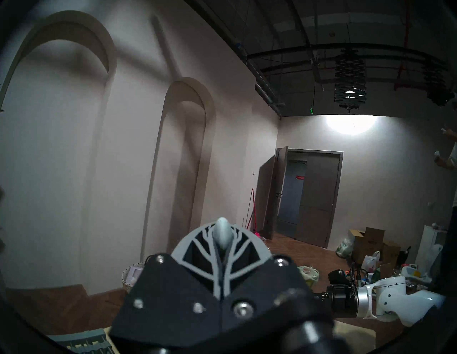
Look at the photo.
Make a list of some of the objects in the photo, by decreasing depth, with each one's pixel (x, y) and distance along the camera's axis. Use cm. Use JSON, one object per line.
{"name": "gray door", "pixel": [290, 201], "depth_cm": 478.0}
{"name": "gray door", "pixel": [275, 193], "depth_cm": 422.8}
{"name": "gray door", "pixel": [314, 227], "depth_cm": 377.9}
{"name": "white plastic bag", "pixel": [346, 247], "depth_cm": 313.3}
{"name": "brown cardboard box", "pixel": [363, 246], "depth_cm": 262.3}
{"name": "brown cardboard box", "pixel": [370, 234], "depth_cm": 258.8}
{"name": "white plastic bag", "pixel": [369, 264], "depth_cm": 233.5}
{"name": "black ceiling light", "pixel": [350, 89], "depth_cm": 155.1}
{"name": "white wicker basket", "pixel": [127, 287], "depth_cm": 107.9}

